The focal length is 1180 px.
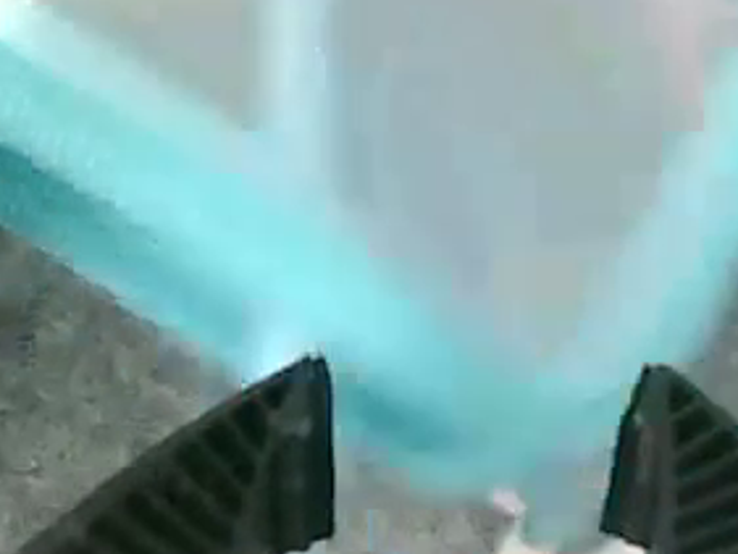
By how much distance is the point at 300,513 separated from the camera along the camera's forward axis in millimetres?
119

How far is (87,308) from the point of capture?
0.262 meters

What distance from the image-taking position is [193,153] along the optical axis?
0.171 meters

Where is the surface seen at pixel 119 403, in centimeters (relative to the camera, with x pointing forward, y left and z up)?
(26.6, 5.5, -2.8)

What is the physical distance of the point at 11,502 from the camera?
270mm

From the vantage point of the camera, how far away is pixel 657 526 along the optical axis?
0.348 feet

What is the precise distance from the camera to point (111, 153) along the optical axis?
16.8 centimetres

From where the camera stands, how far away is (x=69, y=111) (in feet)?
0.552

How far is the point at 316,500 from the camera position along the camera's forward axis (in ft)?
0.403

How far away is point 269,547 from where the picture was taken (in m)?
0.114

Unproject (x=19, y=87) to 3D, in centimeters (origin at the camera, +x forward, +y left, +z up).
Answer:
(16.7, 4.9, 2.6)

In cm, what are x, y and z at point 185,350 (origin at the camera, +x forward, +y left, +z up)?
(26.4, 4.0, -1.6)
